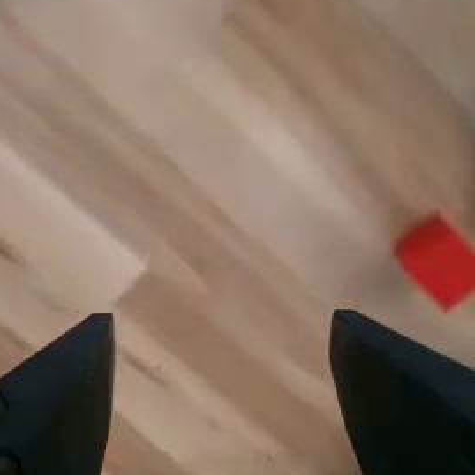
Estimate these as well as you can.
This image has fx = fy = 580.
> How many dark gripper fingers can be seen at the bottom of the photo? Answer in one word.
Two
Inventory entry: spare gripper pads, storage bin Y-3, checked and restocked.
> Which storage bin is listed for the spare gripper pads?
Bin Y-3
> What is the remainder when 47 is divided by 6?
The remainder when 47 is divided by 6 is 5.
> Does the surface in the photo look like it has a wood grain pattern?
Yes, it does
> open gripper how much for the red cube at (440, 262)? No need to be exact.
roughly 0.04 m
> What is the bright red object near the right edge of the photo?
A red cube
